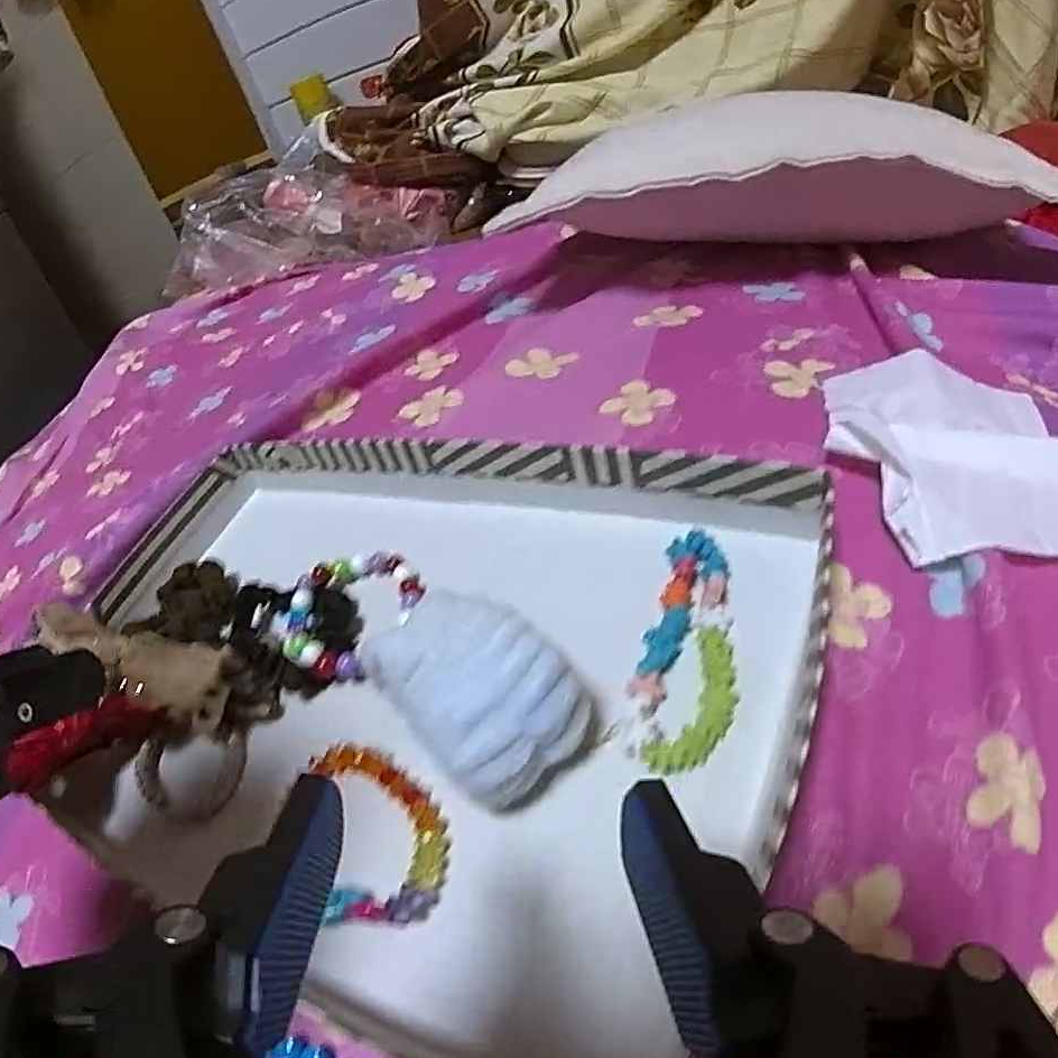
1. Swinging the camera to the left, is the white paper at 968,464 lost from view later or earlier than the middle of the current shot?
earlier
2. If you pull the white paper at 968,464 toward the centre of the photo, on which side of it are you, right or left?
left
